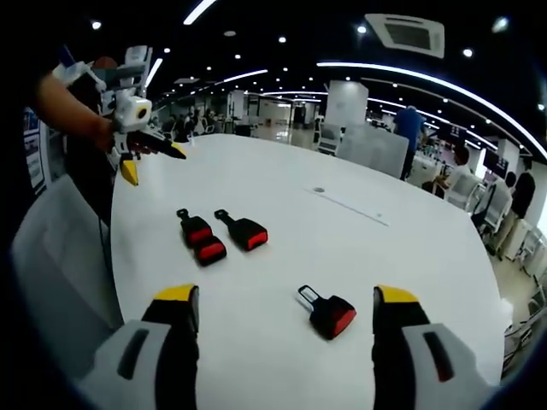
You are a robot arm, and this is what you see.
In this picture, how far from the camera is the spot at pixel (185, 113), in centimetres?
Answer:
526.7
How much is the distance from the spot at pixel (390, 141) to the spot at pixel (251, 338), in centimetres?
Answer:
119.2
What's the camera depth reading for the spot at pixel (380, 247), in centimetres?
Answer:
35.5
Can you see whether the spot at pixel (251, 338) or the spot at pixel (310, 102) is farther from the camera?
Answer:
spot at pixel (310, 102)
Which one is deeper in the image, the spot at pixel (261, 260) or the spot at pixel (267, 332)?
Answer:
spot at pixel (261, 260)
